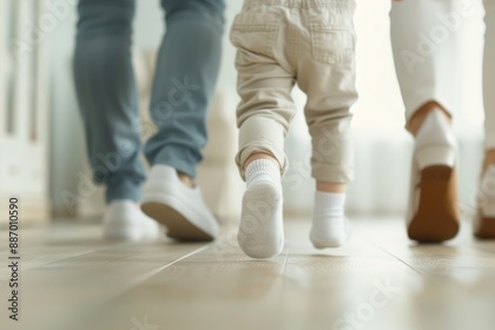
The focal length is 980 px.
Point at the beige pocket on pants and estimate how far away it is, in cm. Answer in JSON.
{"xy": [255, 32], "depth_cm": 145.8}
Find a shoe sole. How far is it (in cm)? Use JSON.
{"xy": [436, 206], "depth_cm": 165.7}
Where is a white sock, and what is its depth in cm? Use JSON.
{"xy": [262, 211], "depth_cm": 130.4}
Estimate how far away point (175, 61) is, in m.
1.69
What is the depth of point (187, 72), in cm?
169.4
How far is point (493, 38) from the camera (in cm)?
177.1
